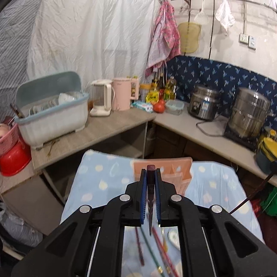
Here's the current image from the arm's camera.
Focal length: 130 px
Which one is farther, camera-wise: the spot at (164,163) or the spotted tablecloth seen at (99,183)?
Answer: Probably the spotted tablecloth seen at (99,183).
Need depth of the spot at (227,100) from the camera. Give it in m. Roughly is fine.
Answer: Roughly 1.00 m from the viewpoint.
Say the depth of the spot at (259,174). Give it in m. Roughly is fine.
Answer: 0.48 m or so.
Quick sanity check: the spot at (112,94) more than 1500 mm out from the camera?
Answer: No
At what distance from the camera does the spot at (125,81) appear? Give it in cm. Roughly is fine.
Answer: It's 84 cm away.
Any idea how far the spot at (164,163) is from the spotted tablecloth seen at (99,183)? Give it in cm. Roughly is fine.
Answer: approx 26 cm
